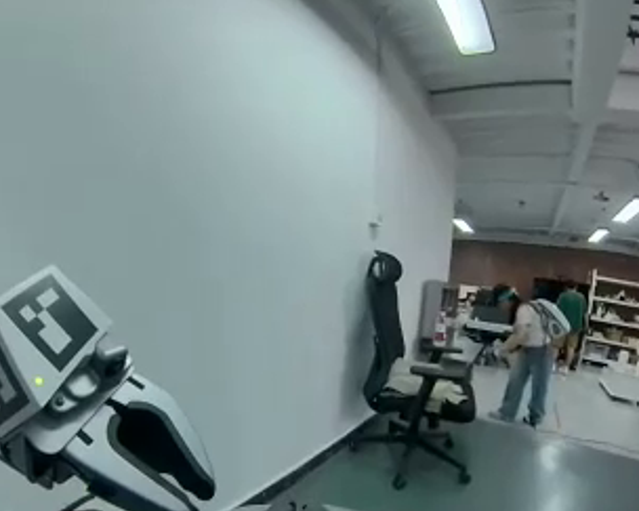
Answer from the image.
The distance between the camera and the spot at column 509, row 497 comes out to 1166 mm.
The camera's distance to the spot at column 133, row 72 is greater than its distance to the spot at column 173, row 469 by 531 mm.
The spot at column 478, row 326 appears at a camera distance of 4731 mm.
